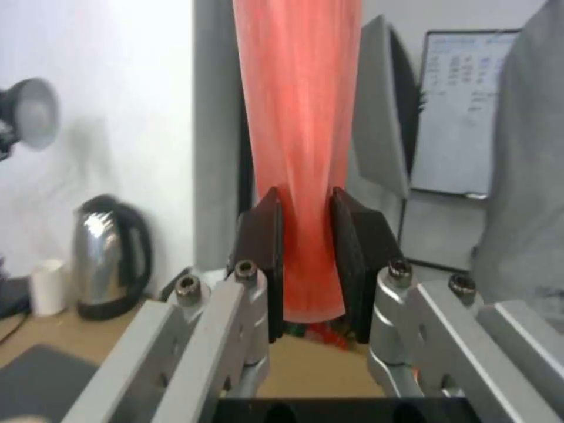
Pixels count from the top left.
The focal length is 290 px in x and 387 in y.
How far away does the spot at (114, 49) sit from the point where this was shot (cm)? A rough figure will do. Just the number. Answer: 75
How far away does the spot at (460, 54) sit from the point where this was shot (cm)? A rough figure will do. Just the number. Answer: 209
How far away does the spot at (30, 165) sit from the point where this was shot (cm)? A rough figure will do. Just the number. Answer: 90
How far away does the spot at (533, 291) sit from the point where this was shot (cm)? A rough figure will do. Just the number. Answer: 74
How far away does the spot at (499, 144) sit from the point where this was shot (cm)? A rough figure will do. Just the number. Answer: 82
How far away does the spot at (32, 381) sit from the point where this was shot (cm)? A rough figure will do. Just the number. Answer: 58
